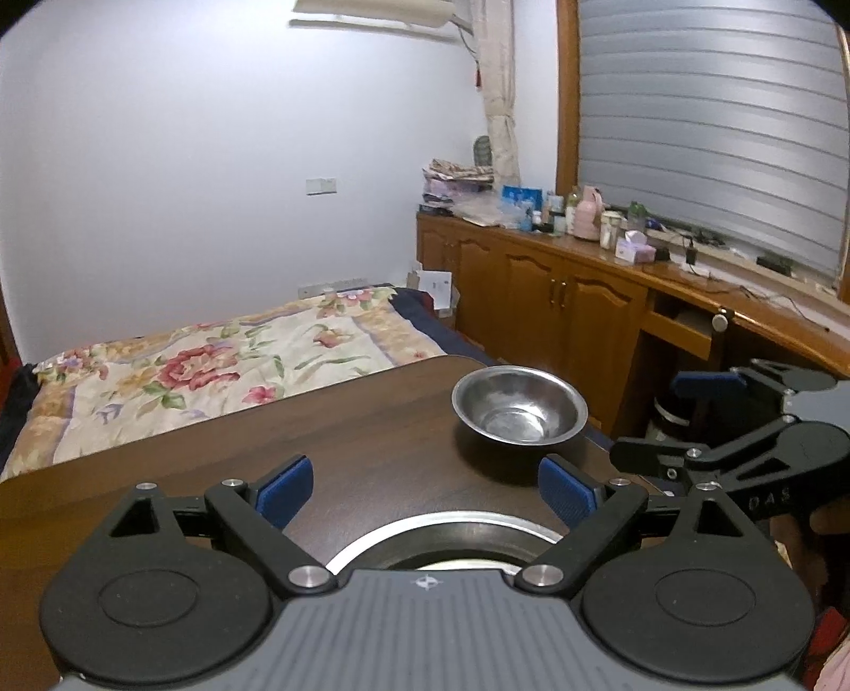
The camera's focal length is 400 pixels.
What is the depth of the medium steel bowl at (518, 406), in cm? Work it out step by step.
True size ≈ 13.4 cm
Edge pixels: (452, 395), (587, 417)
Apparent size = sqrt((587 - 452)^2 + (417 - 395)^2) = 137 px
Distance from the camera = focal length * true size / apparent size = 400 * 13.4 / 137 = 39.1 cm
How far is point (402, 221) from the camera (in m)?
2.281
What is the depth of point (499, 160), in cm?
196.7
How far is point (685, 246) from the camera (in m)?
1.293
